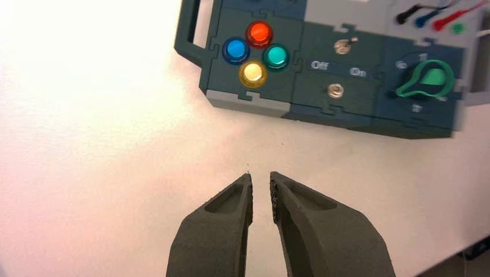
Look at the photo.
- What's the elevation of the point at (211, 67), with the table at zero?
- Roughly 3.4 in.
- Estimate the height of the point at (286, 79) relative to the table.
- Roughly 3.4 in.
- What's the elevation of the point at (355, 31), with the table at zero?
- Roughly 3.4 in.
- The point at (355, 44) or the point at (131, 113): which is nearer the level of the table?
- The point at (131, 113).
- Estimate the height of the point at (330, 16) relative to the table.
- Roughly 3.4 in.
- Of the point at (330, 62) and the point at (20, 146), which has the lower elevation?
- The point at (20, 146).
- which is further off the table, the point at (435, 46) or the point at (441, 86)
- The point at (441, 86).
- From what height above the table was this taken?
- Roughly 15.0 in.
